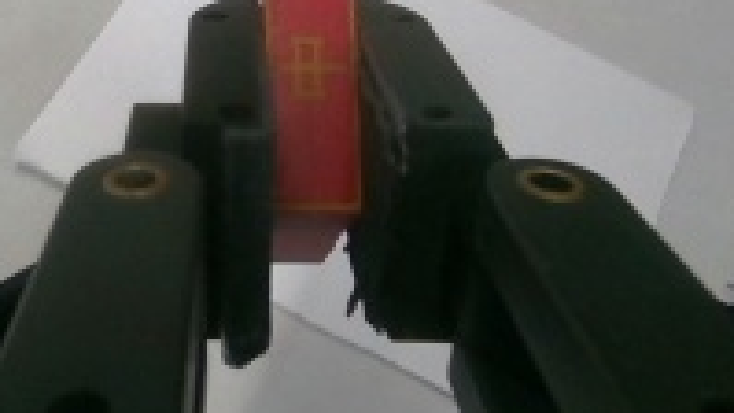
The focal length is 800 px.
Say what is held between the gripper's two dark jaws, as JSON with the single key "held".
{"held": "red box-shaped object with gold markings"}

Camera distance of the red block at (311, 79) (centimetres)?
The estimated depth of the red block at (311, 79) from the camera is 10.4 cm.

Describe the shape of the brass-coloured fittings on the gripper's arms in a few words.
Round, like rings

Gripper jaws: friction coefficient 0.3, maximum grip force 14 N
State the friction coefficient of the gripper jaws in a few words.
0.3

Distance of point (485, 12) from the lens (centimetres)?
Looking through the camera, point (485, 12) is about 22.4 cm away.

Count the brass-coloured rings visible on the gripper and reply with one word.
Two

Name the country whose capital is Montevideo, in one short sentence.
Montevideo is the capital of Uruguay.

